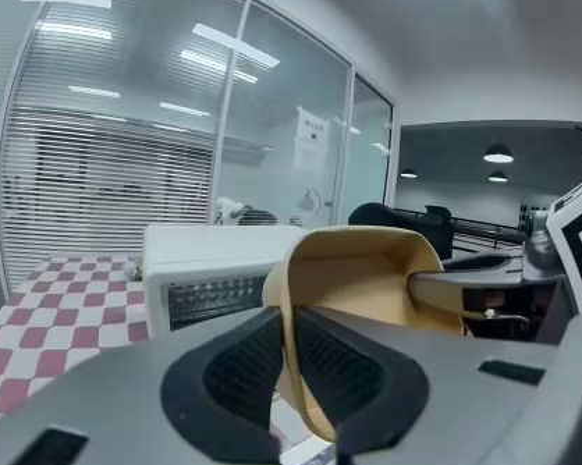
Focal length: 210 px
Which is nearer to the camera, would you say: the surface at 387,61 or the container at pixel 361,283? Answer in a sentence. Comparing how far the surface at 387,61 and the container at pixel 361,283 are from the camera, the nearer is the container at pixel 361,283.
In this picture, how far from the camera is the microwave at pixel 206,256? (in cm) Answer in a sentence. In camera coordinates, the microwave at pixel 206,256 has a depth of 30.2 cm.
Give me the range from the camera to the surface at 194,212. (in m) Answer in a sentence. The surface at 194,212 lies at roughly 1.018 m from the camera.
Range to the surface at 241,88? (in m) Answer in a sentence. From the lens, the surface at 241,88 is about 0.983 m away.
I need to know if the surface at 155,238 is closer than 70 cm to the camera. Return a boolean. true
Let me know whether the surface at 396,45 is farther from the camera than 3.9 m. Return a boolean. false
